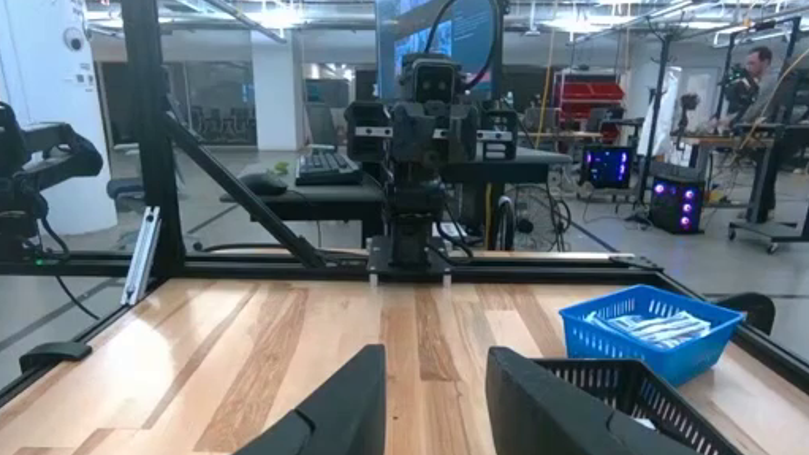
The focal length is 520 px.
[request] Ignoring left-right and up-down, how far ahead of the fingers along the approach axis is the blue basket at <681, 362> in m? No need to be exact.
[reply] 0.30
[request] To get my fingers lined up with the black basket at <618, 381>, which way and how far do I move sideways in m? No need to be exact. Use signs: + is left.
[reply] -0.17
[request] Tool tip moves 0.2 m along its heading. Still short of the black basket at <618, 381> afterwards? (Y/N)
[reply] Y
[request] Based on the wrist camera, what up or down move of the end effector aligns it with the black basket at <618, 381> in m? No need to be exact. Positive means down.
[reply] 0.17
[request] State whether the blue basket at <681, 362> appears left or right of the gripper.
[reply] right
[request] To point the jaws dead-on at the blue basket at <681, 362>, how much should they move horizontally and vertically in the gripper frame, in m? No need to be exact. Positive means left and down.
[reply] [-0.24, 0.17]
